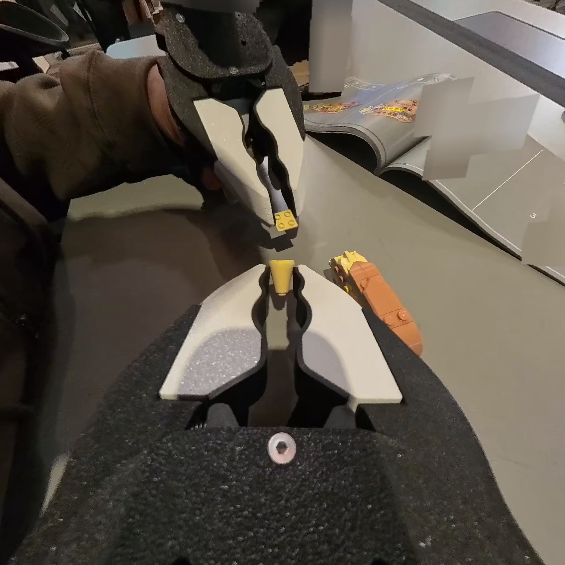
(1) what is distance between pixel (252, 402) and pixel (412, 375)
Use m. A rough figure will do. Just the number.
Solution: 0.05
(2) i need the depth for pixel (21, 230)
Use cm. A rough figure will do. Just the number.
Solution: 19
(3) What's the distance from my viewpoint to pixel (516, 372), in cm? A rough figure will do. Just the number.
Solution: 15
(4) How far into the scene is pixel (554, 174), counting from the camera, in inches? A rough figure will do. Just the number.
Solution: 8
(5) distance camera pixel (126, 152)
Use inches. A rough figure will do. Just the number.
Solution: 9
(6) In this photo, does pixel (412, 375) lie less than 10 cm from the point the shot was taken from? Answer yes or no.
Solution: yes
